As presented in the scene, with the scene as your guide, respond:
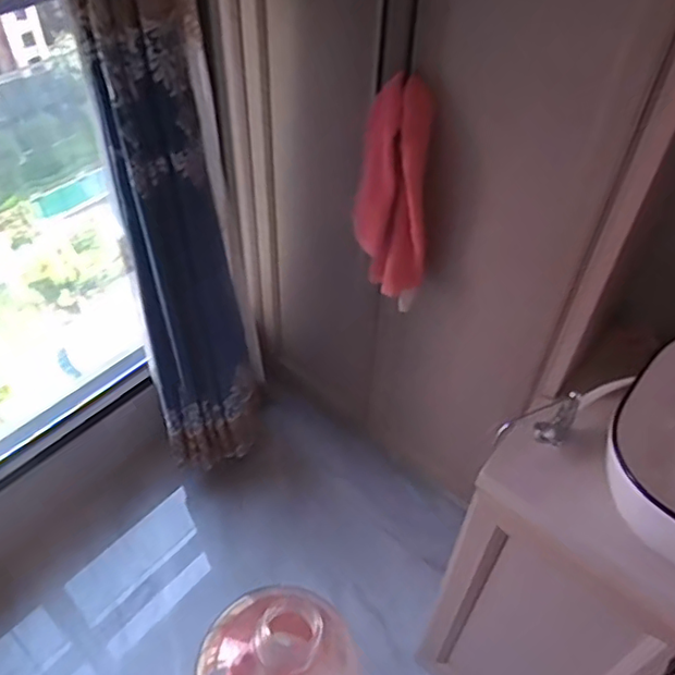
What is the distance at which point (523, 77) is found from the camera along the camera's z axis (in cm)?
94.1

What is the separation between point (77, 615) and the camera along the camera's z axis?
55.27 inches

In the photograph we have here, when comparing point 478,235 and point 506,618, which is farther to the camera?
point 478,235

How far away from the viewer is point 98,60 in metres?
0.911

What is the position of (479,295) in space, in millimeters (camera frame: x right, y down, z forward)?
(272, -80, 1195)

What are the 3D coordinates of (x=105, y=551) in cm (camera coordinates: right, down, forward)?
(-54.7, 50.3, 146.7)

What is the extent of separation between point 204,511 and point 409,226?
3.063 ft

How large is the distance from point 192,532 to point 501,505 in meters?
0.955

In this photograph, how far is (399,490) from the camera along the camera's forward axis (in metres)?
1.635

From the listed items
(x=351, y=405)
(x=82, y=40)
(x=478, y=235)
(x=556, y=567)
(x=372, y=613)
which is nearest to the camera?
(x=556, y=567)

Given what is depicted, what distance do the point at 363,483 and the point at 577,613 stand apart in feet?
2.792

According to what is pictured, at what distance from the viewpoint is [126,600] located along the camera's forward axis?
1.428 m

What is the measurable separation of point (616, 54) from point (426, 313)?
61.3cm

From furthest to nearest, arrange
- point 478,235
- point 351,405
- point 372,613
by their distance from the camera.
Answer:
point 351,405 → point 372,613 → point 478,235

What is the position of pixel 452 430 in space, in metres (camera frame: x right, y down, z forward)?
(0.260, 0.211, 1.413)

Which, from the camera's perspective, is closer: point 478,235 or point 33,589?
point 478,235

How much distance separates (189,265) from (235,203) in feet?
1.067

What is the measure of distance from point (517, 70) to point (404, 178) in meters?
0.231

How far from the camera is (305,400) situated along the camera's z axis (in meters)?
1.776

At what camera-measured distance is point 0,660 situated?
1.303m

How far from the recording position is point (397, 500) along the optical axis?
1614 mm

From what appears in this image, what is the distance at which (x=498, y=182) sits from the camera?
1.053m

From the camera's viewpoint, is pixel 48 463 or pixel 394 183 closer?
pixel 394 183
